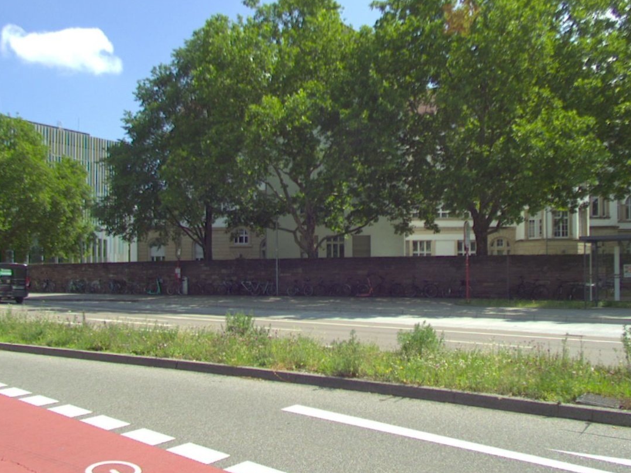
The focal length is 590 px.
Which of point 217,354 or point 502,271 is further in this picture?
point 502,271

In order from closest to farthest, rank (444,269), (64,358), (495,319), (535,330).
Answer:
(64,358) → (535,330) → (495,319) → (444,269)

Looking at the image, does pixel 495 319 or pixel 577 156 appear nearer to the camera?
pixel 495 319

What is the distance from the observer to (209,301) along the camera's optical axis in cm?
3248

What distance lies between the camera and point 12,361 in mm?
8860

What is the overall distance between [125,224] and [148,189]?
4.87 metres

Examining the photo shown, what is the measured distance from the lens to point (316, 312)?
2514 centimetres

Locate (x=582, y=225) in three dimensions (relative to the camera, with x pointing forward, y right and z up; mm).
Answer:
(57003, 25483, 923)

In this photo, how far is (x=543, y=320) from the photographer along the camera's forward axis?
747 inches

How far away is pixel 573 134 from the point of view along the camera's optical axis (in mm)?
23800

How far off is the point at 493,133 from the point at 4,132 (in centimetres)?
4329

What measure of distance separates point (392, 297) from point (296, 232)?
7853mm

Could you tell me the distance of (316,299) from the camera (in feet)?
107

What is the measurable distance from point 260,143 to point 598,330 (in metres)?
16.3

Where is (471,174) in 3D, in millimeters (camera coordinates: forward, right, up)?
(25027, 6549, 2498)

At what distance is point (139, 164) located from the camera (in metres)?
34.2

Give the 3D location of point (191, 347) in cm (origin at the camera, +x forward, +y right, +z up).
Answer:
(898, -193, -168)

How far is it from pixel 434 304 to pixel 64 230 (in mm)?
41906

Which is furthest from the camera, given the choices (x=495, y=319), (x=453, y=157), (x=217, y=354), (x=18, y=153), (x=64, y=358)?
(x=18, y=153)

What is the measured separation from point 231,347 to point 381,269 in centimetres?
2477

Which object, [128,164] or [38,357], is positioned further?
[128,164]

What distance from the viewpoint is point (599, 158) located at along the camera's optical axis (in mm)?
21862

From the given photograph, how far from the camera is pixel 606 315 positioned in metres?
18.8
